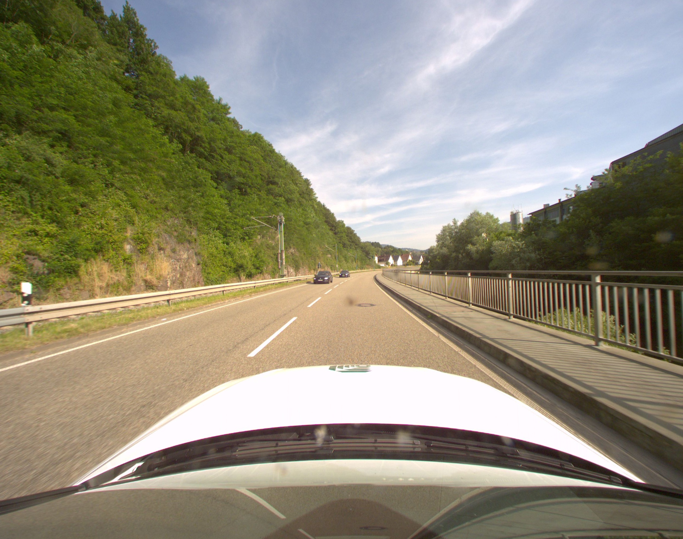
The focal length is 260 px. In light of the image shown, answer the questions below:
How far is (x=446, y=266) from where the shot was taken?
63.1 m

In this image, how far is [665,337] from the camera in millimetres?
3253

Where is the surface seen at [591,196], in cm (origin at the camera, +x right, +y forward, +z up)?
(2845, 2969, 824)

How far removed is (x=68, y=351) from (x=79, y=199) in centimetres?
1612

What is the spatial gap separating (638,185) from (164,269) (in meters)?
46.0

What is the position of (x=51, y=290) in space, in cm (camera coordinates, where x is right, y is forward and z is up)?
(-1502, 1303, -115)

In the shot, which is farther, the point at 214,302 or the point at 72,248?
the point at 72,248

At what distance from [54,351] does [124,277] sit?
1485 centimetres

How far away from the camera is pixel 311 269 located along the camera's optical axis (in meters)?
63.9

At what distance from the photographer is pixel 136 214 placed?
63.3ft

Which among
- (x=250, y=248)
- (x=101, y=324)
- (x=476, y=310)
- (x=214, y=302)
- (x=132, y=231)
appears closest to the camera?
(x=101, y=324)

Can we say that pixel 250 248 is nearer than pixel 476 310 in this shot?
No

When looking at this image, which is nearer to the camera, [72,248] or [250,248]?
[72,248]

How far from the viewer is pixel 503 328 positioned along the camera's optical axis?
553 cm

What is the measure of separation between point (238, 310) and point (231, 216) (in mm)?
27306

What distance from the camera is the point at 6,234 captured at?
12026 mm

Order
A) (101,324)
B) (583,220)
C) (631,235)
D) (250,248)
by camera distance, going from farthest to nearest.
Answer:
(250,248) → (583,220) → (631,235) → (101,324)

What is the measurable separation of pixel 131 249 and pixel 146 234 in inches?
64.8

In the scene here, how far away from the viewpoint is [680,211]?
19.8 metres

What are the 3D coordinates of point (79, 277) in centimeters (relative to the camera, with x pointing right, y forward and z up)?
(-1477, 1416, -54)

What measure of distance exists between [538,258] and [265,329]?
33.0 metres

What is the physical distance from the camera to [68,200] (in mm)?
14729

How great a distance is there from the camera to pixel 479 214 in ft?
168
